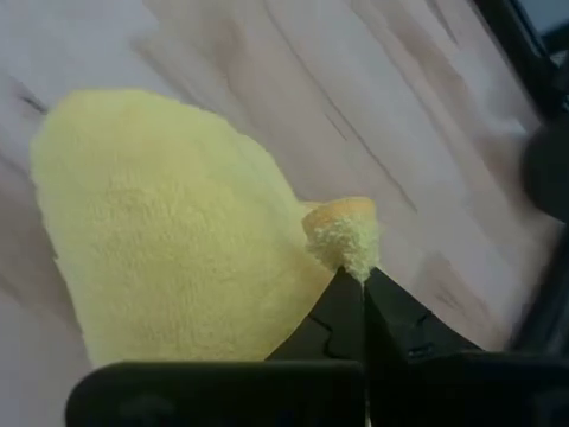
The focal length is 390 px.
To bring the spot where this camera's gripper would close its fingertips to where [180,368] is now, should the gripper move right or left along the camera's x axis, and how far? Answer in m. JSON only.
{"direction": "left", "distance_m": 0.029}

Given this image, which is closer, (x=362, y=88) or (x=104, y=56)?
(x=104, y=56)

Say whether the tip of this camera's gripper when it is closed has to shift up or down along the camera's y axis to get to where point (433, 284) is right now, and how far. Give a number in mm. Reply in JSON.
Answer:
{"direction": "down", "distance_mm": 30}

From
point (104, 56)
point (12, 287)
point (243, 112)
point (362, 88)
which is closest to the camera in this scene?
point (12, 287)

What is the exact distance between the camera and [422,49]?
278 millimetres

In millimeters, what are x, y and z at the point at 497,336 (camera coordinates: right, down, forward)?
(164, 95, 283)

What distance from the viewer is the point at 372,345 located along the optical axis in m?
0.079

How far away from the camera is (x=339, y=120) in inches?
9.58

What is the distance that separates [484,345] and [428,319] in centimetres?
25.3

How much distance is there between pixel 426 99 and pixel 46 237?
0.816ft

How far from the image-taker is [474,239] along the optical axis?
0.283 m

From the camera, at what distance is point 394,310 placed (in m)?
0.076

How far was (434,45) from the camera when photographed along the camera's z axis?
283mm

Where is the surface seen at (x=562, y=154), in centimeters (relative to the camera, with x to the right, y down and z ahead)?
(21.2, -4.5, 27.6)

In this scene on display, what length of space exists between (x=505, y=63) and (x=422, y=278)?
20.6cm

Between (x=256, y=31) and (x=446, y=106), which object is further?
(x=446, y=106)

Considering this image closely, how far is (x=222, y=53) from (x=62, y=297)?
0.146 meters

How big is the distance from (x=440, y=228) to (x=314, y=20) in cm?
16.4

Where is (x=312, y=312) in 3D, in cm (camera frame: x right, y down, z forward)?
(0.6, 2.0, 7.6)

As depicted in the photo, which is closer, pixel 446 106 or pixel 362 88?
pixel 362 88

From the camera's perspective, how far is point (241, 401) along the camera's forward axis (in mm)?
36

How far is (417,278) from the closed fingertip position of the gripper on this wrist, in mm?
168

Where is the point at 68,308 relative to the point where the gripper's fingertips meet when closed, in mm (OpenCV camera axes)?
(-115, 23, 69)

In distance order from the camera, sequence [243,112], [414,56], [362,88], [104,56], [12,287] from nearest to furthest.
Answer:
[12,287], [104,56], [243,112], [362,88], [414,56]

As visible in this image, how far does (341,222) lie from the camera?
10.5 cm

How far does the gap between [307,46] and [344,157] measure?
7.2cm

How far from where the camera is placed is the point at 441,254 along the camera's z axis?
268mm
